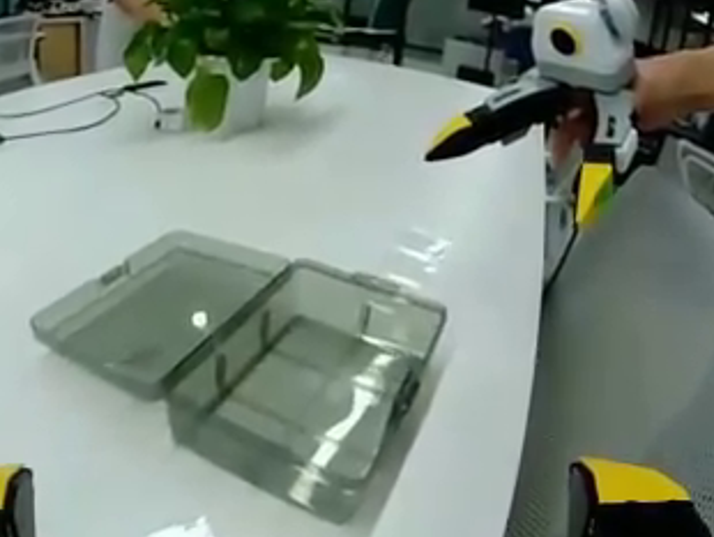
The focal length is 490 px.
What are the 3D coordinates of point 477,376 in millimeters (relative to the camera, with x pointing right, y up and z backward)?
(90, -79, -342)

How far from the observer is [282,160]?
67.0cm

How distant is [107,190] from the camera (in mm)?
510

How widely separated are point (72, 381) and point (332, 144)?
0.590 metres

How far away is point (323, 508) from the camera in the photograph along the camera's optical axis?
231 millimetres

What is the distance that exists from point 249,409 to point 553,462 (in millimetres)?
201

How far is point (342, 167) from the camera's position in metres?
0.674

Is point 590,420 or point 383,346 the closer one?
point 590,420

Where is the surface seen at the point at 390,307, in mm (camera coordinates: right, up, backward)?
(24, -27, -339)

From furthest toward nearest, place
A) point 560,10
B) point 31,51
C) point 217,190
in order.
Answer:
point 31,51, point 217,190, point 560,10

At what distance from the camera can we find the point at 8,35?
208.5 centimetres

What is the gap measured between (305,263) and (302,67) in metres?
0.472

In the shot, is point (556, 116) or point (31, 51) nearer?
point (556, 116)

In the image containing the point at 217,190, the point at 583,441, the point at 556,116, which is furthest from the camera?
the point at 217,190

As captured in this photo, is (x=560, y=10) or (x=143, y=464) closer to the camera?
(x=143, y=464)

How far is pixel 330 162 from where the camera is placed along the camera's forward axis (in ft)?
2.262

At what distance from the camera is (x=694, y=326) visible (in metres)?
0.258

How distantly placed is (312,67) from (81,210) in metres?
0.423

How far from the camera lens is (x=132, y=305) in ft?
1.017

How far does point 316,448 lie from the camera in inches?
10.39

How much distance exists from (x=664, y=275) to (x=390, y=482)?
0.248 metres

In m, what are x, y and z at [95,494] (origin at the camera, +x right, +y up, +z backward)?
(-0.132, -0.120, -0.206)

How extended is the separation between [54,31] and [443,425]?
16.268 ft
